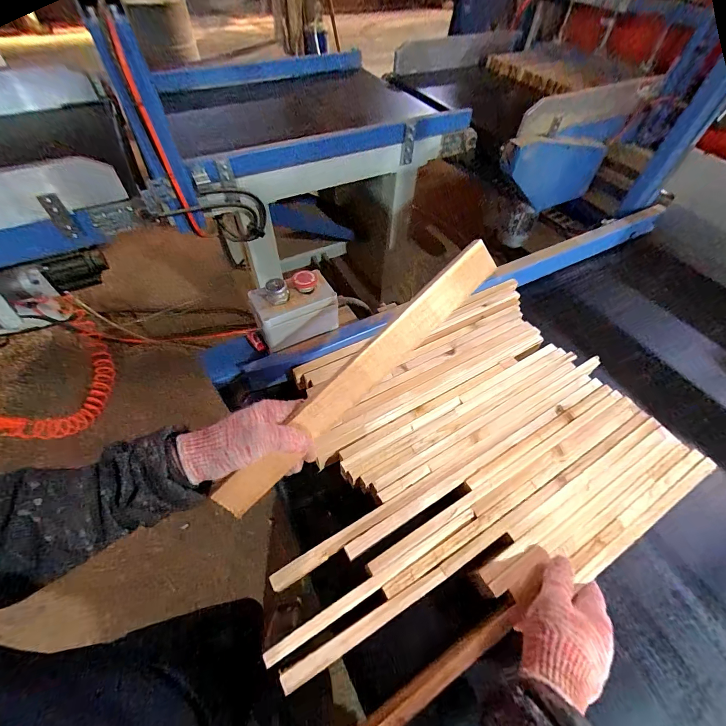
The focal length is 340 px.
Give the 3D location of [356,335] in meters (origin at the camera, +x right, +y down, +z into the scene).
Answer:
(-0.011, -0.048, 0.590)

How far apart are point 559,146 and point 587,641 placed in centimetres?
158.1

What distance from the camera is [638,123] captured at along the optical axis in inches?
58.21

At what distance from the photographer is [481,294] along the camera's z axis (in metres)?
0.684

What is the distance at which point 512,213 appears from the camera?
1.632m

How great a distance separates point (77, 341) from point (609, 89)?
8.379ft

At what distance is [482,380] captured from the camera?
0.564 metres

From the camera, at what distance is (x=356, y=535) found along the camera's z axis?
425 millimetres

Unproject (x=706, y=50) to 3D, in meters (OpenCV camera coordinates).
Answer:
(1.313, -1.193, 1.302)

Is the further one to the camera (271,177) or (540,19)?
(540,19)

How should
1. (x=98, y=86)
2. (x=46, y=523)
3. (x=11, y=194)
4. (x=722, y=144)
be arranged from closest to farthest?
(x=46, y=523) < (x=11, y=194) < (x=98, y=86) < (x=722, y=144)

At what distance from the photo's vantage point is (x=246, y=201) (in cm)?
105.3

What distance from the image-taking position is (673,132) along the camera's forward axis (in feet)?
2.445

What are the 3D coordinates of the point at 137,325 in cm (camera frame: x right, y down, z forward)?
(-116.3, -19.6, 176.0)

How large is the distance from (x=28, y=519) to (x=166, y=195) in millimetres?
870

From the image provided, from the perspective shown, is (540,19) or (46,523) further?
(540,19)

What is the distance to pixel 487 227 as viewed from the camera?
173.9 cm

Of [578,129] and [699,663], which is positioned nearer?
[699,663]

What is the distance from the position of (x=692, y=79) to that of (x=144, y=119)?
201.0cm

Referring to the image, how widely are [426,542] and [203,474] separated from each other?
27.6 centimetres

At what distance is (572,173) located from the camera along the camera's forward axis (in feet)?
4.764

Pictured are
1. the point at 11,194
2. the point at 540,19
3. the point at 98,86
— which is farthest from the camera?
the point at 540,19

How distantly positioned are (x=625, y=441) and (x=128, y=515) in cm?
64.8
